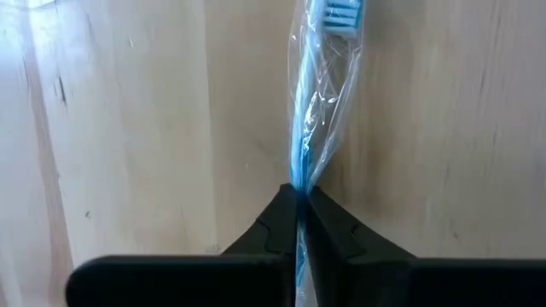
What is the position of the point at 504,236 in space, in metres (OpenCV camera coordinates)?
(0.083, 0.029, 0.099)

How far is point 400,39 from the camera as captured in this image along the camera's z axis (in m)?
0.09

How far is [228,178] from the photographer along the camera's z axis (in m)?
0.12

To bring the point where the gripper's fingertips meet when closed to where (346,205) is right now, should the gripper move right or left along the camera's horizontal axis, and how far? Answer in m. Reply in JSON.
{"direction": "right", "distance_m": 0.018}

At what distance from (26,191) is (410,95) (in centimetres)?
18.4

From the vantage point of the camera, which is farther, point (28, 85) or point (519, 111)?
point (28, 85)

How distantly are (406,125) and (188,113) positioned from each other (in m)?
0.08

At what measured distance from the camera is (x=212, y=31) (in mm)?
105

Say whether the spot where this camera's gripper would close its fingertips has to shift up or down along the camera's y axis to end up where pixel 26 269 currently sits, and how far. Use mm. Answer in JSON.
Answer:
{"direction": "down", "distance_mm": 43}

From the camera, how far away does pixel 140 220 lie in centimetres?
12.9

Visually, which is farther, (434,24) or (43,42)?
(43,42)

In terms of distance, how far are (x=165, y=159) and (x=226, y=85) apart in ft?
0.14

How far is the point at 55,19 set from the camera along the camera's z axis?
117 millimetres

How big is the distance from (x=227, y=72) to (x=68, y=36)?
7.3 cm

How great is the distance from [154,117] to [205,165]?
0.03 meters

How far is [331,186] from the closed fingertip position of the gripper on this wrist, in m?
0.01

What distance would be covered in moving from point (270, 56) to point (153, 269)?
8.6 cm

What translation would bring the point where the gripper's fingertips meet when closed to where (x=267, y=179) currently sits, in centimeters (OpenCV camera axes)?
(-1.3, -0.9, 0.3)

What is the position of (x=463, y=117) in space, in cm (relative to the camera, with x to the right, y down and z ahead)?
(6.5, -1.3, 9.4)

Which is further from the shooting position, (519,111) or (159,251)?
(159,251)

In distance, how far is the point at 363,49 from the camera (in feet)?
0.32

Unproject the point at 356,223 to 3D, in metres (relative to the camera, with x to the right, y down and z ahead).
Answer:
(0.022, 0.018, 0.075)

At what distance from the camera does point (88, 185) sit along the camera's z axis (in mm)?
131

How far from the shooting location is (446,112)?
0.10m

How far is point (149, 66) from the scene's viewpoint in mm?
113
